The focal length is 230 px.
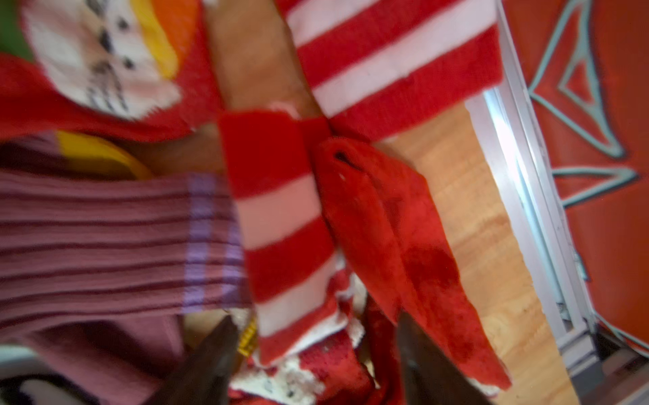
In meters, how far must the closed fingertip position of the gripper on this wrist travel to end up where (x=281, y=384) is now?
0.038

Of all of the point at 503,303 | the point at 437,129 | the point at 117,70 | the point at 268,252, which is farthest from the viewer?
the point at 503,303

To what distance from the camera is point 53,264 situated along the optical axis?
8.8 centimetres

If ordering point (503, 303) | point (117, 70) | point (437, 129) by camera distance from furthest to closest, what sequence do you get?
point (503, 303)
point (437, 129)
point (117, 70)

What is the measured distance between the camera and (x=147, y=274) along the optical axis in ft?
0.343

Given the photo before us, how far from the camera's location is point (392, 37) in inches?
3.65

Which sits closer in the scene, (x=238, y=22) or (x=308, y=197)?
(x=308, y=197)

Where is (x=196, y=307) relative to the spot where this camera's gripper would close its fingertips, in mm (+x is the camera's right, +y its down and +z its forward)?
(-64, 3, 24)

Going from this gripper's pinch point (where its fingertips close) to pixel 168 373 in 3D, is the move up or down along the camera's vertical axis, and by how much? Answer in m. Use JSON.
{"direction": "down", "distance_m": 0.040}

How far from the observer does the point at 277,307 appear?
75 mm

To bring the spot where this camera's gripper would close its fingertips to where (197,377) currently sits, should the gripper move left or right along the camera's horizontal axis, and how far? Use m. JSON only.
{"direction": "left", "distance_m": 0.035}

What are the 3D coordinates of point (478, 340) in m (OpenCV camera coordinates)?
(0.083, 0.069, 0.116)

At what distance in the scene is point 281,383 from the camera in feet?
0.348

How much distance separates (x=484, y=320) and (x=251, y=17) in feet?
0.779

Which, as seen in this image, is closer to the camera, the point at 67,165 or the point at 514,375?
the point at 67,165

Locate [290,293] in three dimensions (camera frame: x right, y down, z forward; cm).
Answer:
(-0.9, 3.1, 7.8)

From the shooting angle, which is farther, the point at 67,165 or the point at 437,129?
the point at 437,129

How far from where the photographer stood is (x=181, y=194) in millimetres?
103

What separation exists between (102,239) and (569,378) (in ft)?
1.167

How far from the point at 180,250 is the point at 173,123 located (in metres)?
0.056

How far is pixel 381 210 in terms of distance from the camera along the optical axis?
96 millimetres

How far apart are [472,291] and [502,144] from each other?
0.345 feet

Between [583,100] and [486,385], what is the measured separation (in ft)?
0.617

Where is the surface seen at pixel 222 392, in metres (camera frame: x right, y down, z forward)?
(-0.034, 0.066, 0.082)

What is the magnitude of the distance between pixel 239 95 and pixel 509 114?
19.8 cm

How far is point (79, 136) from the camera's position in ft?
0.293

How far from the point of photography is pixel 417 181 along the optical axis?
12.3 centimetres
